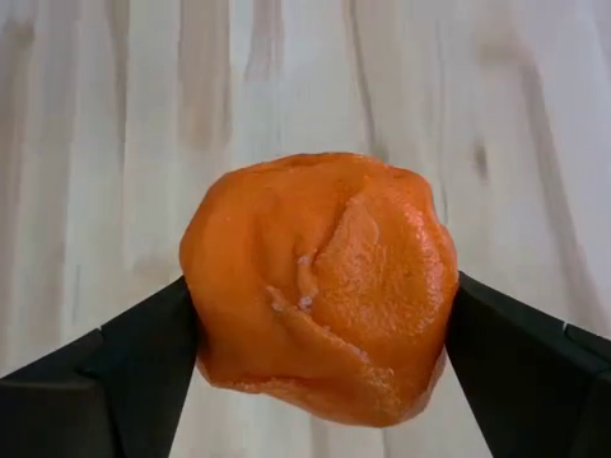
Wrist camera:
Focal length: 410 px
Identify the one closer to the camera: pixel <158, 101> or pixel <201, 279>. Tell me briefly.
In the comparison between pixel <158, 101> and pixel <201, 279>, the closer to the camera is pixel <201, 279>.
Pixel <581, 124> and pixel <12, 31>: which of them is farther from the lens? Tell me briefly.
Seen from the camera, of pixel <581, 124> and pixel <12, 31> the further one is pixel <12, 31>.
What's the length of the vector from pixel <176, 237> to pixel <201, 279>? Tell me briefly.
In the real scene, pixel <176, 237> and pixel <201, 279> are separated by 219 mm, point to point.
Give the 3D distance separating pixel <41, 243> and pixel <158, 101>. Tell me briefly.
The distance separating pixel <41, 243> and pixel <158, 101> is roughly 142 mm.
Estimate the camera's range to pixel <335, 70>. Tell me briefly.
The camera is separated from pixel <335, 70> by 311 mm.
